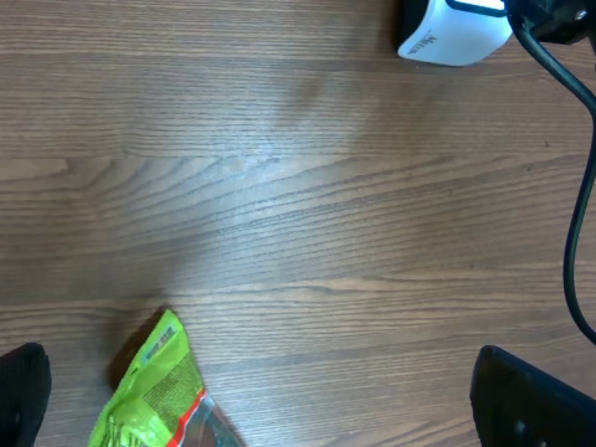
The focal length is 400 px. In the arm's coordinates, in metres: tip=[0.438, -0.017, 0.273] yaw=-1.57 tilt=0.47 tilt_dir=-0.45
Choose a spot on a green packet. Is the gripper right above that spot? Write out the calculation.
Green packet: at (162, 414)
Spot straight below the gripper: (189, 249)
Error right in the picture ~ -0.023 m
Error up in the picture ~ -0.120 m
Picture right, in the arm's axes = (cos(yaw), sin(yaw)) = (cos(-1.57), sin(-1.57)) = (0.001, -1.000)
Picture up, in the arm's axes = (-sin(yaw), cos(yaw)) = (1.000, 0.001)
Move = error right * picture right + error up * picture up = -0.023 * (0.001, -1.000) + (-0.120) * (1.000, 0.001) = (-0.120, 0.023) m
New position = tip + move = (0.438, -0.017) + (-0.120, 0.023) = (0.318, 0.006) m
Length of the move = sqrt((-0.120)**2 + 0.023**2) = 0.122 m
Lined up (within 0.02 m)? 0.122 >= 0.02, so no
